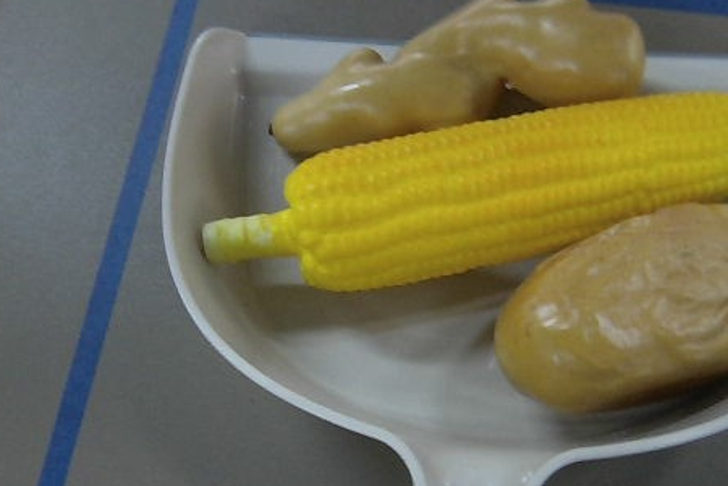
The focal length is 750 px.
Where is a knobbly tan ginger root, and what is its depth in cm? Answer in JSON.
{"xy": [565, 52], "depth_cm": 25.6}
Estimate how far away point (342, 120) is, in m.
0.269
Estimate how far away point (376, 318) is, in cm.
27.2
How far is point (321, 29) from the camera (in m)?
0.308
